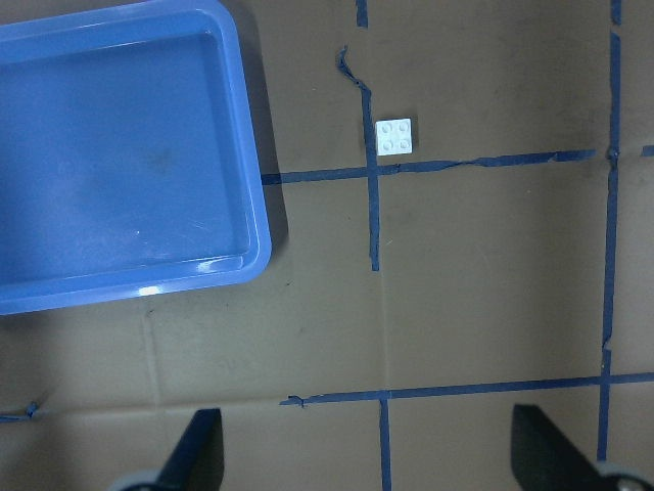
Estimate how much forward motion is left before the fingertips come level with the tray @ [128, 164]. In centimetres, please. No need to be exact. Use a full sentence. Looking down the gripper's axis, the fingertips are behind the tray @ [128, 164] by 32 centimetres.
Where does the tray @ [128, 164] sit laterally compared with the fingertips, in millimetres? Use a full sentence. In the left-right direction, the tray @ [128, 164] is displaced from the claw by 214 millimetres left.
